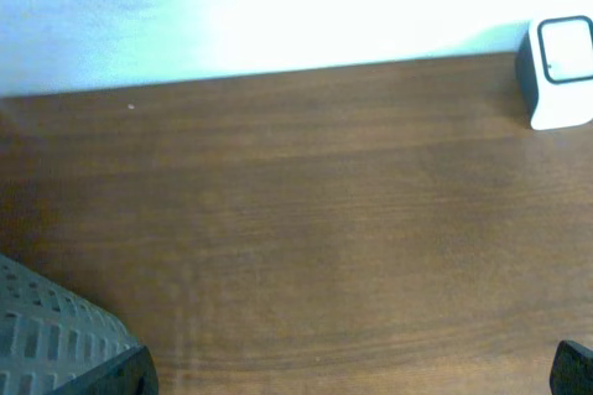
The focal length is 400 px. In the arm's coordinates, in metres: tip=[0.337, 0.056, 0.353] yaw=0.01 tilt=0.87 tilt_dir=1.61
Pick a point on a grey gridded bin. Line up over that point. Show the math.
Grey gridded bin: pixel (37, 336)
Where the gripper would land: (368, 391)
Error right in the picture ≈ -0.234 m
Error up in the picture ≈ 0.031 m
Picture right, in the arm's axes = (cos(yaw), sin(yaw)) = (cos(0.01), sin(0.01)) = (1.000, 0.010)
Picture up, in the arm's axes = (-sin(yaw), cos(yaw)) = (-0.010, 1.000)
Move = error right × picture right + error up × picture up = -0.234 × (1.000, 0.010) + 0.031 × (-0.010, 1.000) = (-0.234, 0.029) m
Target = tip + move = (0.337, 0.056) + (-0.234, 0.029) = (0.103, 0.085) m
Distance to move = √((-0.234)² + 0.029²) = 0.236 m
Lined up before moving (within 0.02 m)? 0.236 ≥ 0.02, so no
